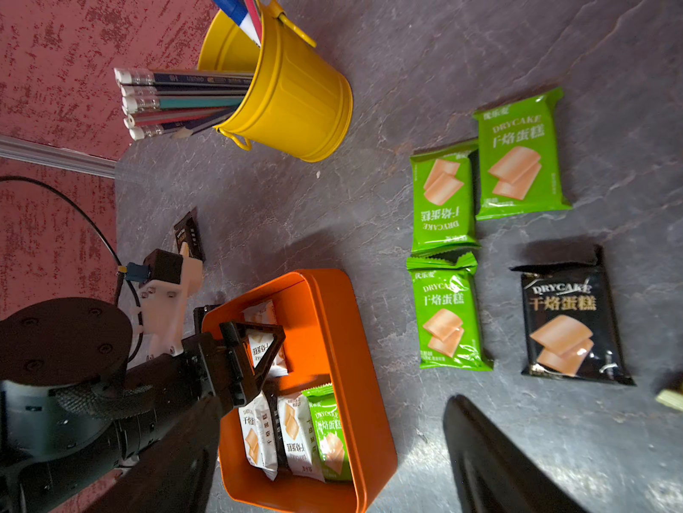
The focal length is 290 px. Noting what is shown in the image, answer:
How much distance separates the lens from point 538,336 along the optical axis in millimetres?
186

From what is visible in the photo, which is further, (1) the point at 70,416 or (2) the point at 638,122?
(2) the point at 638,122

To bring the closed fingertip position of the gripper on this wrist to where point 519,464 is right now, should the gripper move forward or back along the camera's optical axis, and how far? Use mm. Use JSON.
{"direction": "back", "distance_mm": 29}

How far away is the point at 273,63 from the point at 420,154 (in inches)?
5.19

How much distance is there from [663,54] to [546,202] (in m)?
0.093

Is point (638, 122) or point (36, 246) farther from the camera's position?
point (36, 246)

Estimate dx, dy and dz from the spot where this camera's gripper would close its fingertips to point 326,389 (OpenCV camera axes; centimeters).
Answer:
(-1.1, 7.1, 18.5)

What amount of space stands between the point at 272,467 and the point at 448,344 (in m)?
0.224

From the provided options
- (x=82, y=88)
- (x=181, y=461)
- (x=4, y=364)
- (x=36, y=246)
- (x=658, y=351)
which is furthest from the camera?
(x=36, y=246)

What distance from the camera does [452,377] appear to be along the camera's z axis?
9.11 inches

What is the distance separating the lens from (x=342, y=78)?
0.285 m

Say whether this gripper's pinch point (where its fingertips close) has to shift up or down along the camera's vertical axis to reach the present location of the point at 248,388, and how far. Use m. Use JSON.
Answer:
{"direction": "down", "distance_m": 0.057}

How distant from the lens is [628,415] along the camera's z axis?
0.576 ft

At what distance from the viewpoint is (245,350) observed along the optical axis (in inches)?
10.01

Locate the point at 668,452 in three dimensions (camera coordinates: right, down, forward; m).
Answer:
(0.177, 0.099, 0.167)

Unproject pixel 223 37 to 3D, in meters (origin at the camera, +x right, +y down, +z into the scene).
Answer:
(-0.104, -0.179, 0.244)

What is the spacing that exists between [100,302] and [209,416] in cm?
13.8

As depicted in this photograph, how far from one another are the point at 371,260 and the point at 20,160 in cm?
85.9

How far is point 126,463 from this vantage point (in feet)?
0.666

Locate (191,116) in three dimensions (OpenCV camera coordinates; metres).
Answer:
(-0.111, -0.096, 0.205)

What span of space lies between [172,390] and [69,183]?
758 mm

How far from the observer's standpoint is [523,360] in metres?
0.205

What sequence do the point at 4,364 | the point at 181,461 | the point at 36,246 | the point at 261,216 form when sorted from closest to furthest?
1. the point at 181,461
2. the point at 4,364
3. the point at 261,216
4. the point at 36,246

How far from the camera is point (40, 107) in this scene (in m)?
0.537

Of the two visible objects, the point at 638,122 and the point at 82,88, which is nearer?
the point at 638,122

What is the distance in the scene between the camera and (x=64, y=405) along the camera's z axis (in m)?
0.137

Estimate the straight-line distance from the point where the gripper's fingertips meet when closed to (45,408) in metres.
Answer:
0.146
